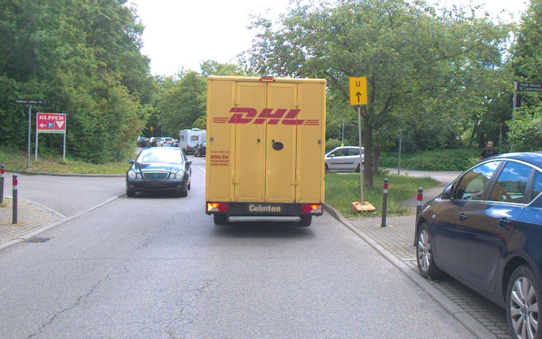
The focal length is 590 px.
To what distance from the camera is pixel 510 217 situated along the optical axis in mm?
4820

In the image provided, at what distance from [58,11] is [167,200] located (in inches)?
577

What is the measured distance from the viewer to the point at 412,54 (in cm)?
1659

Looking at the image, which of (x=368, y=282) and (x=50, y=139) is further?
(x=50, y=139)

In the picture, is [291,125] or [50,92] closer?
[291,125]

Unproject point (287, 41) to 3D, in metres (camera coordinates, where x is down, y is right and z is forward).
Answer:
(-3.76, 0.52, 18.13)

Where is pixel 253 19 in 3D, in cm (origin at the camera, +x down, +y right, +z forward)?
(-462, -57, 1906)

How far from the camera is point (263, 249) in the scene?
8.81 meters

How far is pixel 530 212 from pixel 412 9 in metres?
12.9

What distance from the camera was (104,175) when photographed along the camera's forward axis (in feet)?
85.3

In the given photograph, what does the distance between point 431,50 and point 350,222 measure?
5429mm

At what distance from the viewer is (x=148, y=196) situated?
18081 mm

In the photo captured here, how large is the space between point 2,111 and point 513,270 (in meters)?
25.0

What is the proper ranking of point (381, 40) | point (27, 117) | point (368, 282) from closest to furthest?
point (368, 282) → point (381, 40) → point (27, 117)

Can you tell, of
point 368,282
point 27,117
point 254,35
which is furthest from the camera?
point 27,117

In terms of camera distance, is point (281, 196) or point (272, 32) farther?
point (272, 32)

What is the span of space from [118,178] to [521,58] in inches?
688

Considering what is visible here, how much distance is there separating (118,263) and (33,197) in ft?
29.7

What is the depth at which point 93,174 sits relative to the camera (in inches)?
1008

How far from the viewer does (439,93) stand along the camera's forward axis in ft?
63.6

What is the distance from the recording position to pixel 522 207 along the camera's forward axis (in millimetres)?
4701

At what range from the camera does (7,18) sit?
97.0 ft

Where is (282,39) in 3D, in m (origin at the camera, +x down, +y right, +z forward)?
(-3.73, 0.34, 17.70)
